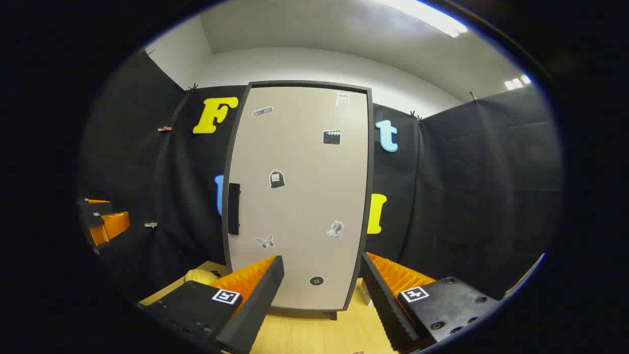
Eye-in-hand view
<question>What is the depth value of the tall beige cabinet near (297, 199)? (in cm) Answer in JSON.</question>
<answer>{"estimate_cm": 38.5}</answer>
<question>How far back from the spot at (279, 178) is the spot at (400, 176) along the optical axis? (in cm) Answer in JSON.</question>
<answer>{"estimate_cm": 67.4}</answer>
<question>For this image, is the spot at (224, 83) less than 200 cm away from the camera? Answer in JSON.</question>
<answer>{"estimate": true}</answer>
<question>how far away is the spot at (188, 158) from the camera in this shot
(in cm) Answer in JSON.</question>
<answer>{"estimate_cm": 82.4}</answer>
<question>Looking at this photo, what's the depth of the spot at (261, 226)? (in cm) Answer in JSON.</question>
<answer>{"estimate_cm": 37.5}</answer>
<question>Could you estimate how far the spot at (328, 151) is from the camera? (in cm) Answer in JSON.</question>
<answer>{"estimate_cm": 39.8}</answer>
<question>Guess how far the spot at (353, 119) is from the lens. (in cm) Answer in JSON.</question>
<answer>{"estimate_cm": 40.9}</answer>
